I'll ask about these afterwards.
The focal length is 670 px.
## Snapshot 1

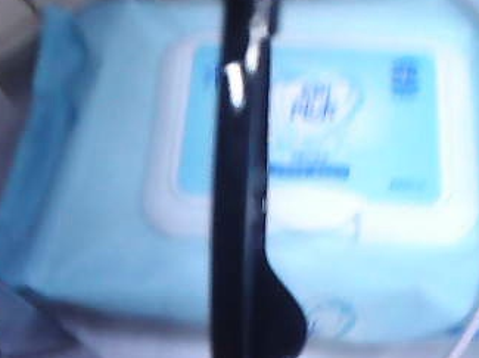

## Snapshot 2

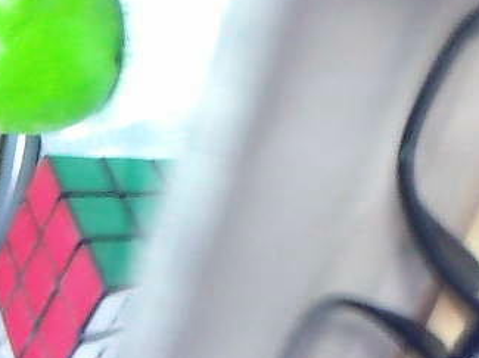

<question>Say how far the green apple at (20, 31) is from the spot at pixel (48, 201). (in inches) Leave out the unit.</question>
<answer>2.8</answer>
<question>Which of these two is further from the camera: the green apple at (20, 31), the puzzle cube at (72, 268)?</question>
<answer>green apple</answer>
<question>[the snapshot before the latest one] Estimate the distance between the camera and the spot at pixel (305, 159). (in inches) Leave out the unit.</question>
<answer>9.2</answer>
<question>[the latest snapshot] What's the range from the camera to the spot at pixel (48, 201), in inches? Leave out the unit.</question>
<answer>8.4</answer>
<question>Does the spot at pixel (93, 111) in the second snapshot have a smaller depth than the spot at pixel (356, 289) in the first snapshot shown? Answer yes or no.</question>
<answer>no</answer>
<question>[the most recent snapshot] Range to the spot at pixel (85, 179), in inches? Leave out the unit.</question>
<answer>8.6</answer>
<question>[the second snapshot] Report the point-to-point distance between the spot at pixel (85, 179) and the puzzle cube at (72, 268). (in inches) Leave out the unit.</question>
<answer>1.3</answer>
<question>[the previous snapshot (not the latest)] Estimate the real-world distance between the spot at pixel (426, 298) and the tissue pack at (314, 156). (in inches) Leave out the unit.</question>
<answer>2.4</answer>
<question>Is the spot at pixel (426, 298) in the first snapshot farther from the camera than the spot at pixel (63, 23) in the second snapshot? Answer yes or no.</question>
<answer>no</answer>
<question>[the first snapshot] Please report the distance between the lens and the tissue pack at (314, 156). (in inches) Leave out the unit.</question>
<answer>9.2</answer>
